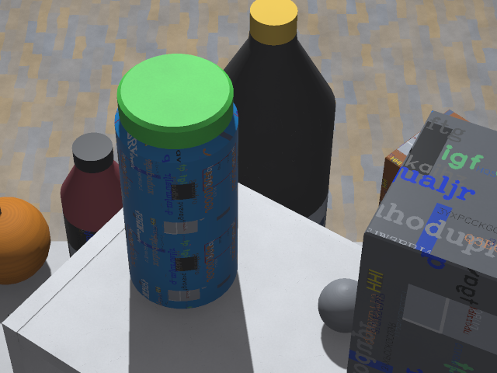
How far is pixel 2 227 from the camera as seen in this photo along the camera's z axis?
0.937 meters

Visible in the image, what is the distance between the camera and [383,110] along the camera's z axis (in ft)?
6.686

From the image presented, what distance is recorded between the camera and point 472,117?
202.8 centimetres

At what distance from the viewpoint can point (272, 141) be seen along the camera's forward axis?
2.502 feet

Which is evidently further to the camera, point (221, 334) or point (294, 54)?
point (294, 54)

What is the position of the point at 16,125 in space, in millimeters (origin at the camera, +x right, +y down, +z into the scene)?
(-395, -104, 2003)

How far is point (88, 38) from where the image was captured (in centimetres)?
216.3

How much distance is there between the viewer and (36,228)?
950 mm

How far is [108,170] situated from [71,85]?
1.224 metres

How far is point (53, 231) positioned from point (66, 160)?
6.11 inches

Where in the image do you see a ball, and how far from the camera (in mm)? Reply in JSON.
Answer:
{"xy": [338, 305], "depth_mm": 628}

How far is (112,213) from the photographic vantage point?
889 mm

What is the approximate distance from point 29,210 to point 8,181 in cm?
98.1

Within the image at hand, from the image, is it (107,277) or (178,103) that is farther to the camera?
(107,277)

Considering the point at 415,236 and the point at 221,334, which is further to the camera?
the point at 221,334

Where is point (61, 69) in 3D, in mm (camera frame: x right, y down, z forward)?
(-334, -209, 2103)

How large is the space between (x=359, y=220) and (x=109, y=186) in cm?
102.2

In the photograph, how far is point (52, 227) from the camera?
1.847 metres
